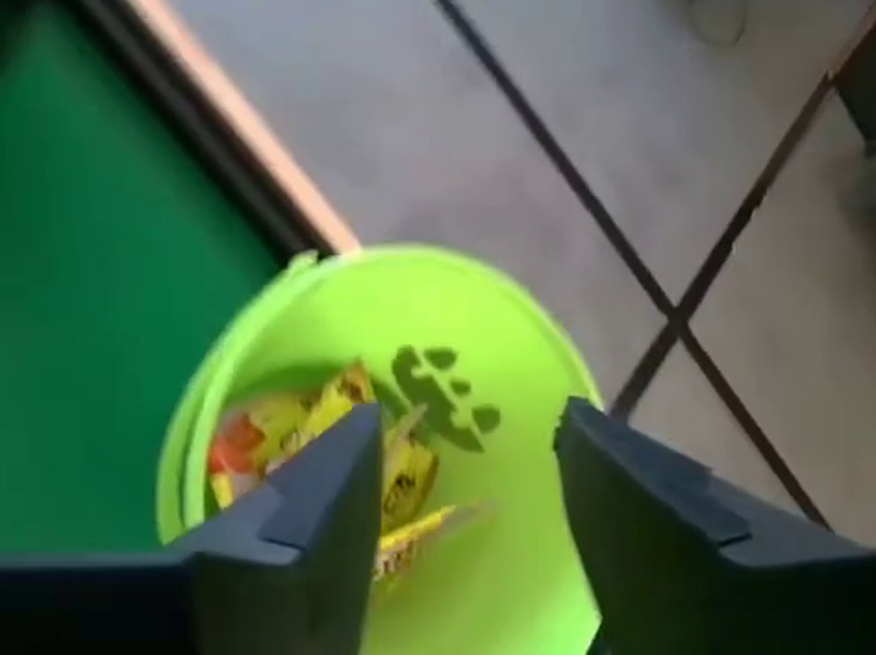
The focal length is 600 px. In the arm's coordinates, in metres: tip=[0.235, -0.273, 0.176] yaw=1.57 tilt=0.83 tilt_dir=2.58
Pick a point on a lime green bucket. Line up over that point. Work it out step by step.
Lime green bucket: pixel (404, 306)
Spot straight below the gripper: (234, 477)
Error right in the image: about 0.036 m
Error up in the image: about 0.058 m
Image right, in the arm's axes = (cos(yaw), sin(yaw)) = (cos(1.57), sin(1.57)) = (0.001, 1.000)
Image up, in the arm's axes = (-sin(yaw), cos(yaw)) = (-1.000, 0.001)
Move = error right * image right + error up * image up = 0.036 * (0.001, 1.000) + 0.058 * (-1.000, 0.001) = (-0.058, 0.036) m
Target = tip + move = (0.235, -0.273) + (-0.058, 0.036) = (0.177, -0.237) m
Length of the move = sqrt((-0.058)^2 + 0.036^2) = 0.068 m
Lined up before moving (within 0.02 m)? 0.068 >= 0.02, so no
